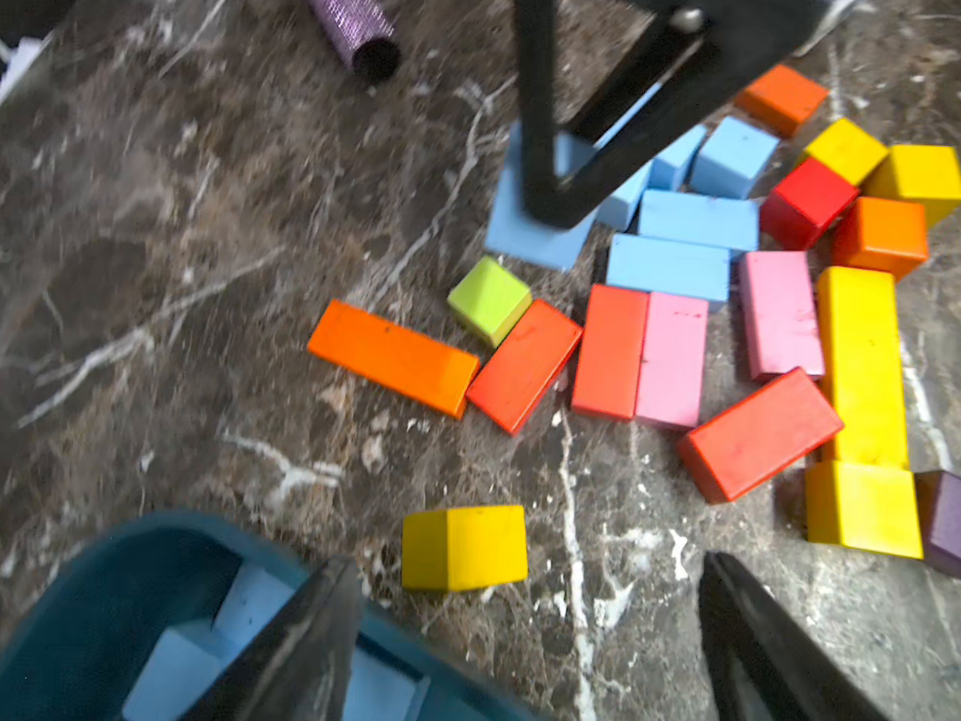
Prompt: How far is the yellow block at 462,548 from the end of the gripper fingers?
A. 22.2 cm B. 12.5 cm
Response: B

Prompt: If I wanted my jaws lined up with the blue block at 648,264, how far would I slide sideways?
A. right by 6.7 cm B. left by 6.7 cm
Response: A

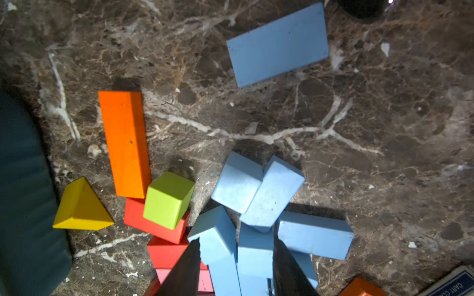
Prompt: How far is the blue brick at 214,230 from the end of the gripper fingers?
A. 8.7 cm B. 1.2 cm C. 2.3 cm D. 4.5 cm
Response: D

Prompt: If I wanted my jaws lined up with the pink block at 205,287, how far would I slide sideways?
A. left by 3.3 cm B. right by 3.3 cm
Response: A

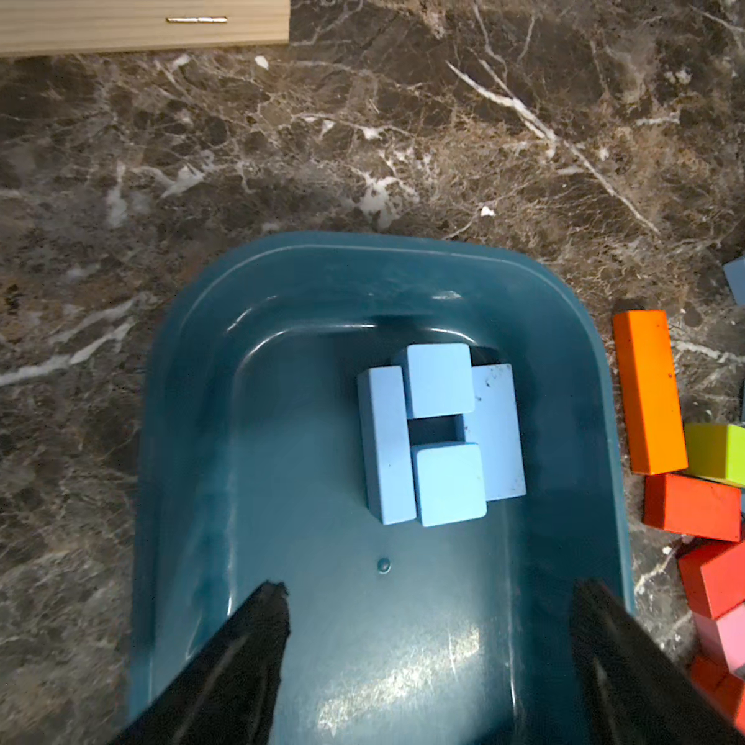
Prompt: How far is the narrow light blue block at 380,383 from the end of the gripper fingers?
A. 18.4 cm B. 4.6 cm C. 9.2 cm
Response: C

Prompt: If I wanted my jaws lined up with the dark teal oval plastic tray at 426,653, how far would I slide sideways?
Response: right by 0.2 cm

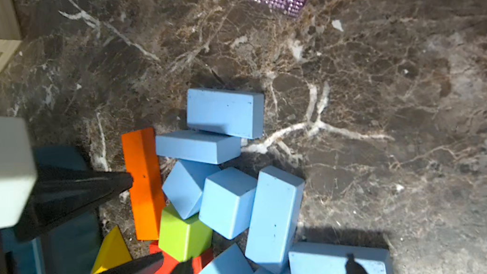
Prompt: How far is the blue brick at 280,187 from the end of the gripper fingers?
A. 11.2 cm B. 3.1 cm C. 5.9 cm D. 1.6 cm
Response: A

